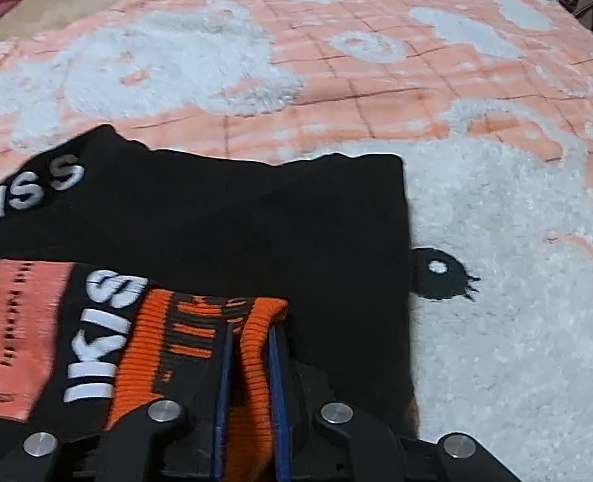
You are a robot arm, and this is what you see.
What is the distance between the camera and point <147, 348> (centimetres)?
Roughly 11.6 centimetres.
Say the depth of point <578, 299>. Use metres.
Roughly 0.143 metres.
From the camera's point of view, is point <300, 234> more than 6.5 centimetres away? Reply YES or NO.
YES
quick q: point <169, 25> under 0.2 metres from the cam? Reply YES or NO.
NO
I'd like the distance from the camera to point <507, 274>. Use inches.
Roughly 6.1 inches from the viewpoint.
